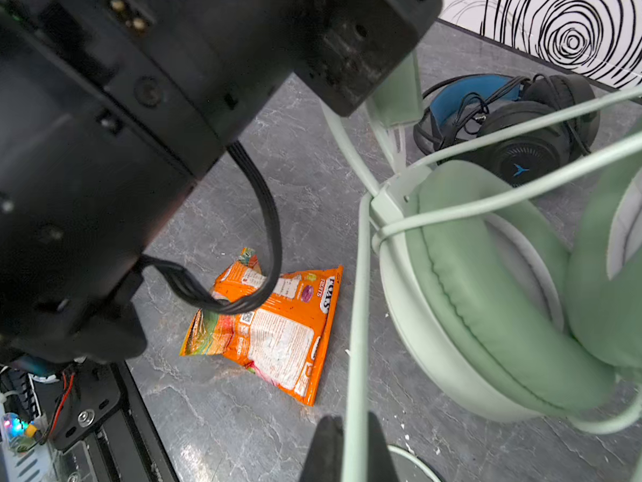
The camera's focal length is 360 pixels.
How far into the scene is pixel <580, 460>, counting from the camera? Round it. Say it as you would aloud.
twenty-nine centimetres

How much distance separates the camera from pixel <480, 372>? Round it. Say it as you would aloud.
fourteen centimetres

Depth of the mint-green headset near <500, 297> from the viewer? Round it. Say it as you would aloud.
fourteen centimetres

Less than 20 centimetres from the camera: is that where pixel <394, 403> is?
no

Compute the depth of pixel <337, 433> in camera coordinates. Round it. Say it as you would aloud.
eight centimetres

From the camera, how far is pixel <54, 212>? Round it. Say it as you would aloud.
eight centimetres

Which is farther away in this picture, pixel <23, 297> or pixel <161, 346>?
pixel <161, 346>

